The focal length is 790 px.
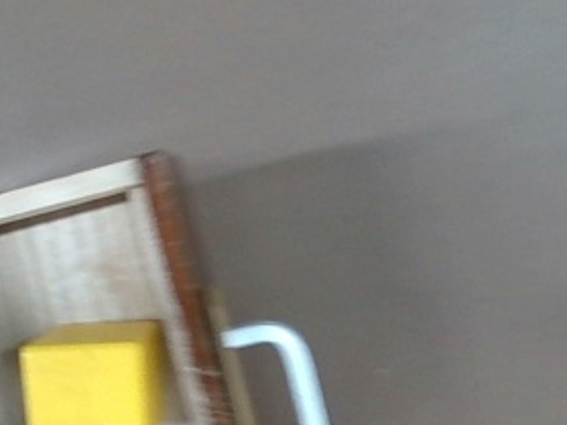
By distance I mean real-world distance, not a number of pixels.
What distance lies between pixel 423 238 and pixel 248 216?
10.6 cm

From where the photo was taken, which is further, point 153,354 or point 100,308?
point 100,308

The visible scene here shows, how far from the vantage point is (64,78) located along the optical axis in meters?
0.48

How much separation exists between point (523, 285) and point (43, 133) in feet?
1.00

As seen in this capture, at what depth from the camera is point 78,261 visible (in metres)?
0.36

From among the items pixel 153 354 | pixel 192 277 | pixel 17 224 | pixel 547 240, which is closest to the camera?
pixel 192 277

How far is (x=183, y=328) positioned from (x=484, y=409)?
0.25 meters

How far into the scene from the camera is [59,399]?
307 millimetres

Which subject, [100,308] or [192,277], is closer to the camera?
[192,277]

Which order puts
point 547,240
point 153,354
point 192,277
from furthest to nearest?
point 547,240 → point 153,354 → point 192,277

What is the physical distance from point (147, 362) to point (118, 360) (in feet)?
0.05

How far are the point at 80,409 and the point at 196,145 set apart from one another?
210 mm

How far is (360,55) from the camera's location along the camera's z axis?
1.542ft

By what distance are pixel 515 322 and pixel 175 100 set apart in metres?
0.24

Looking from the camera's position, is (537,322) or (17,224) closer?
(17,224)

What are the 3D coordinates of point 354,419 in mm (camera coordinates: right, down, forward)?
(44, 130, 483)

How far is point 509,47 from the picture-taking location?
1.526 ft

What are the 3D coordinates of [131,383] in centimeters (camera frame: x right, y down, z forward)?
(-6.0, 6.8, 30.5)

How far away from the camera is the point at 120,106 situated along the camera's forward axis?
1.572ft

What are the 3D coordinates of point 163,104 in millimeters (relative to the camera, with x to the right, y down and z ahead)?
(-72, -63, 478)

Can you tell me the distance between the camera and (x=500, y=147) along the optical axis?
468 mm

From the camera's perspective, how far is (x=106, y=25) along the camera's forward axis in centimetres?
47.7

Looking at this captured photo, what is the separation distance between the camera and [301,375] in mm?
339
